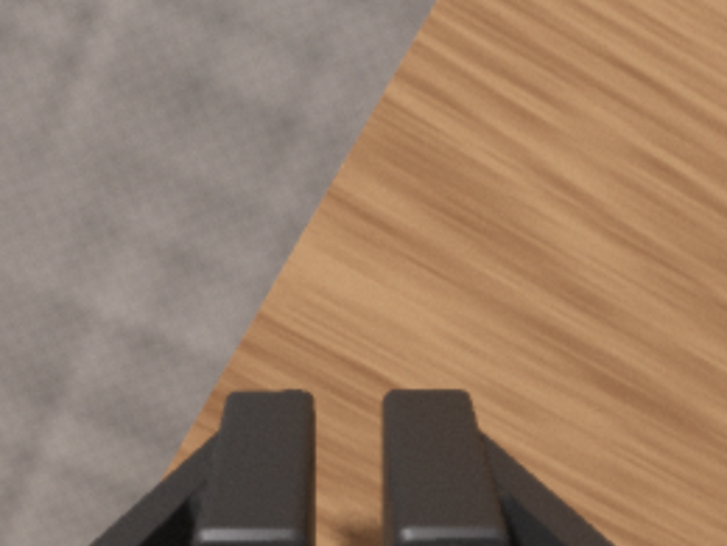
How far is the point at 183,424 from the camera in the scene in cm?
13.0

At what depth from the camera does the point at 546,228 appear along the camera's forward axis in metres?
0.124

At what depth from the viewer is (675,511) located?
13.2 centimetres

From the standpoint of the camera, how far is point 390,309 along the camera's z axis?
0.126 meters

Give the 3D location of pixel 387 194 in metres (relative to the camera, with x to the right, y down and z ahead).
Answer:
(0.002, -0.008, 0.122)

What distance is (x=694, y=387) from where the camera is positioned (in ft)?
0.422

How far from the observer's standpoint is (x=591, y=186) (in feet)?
0.402

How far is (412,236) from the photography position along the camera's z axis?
0.406ft

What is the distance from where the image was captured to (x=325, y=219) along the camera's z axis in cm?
12.3

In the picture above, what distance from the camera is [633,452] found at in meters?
0.130
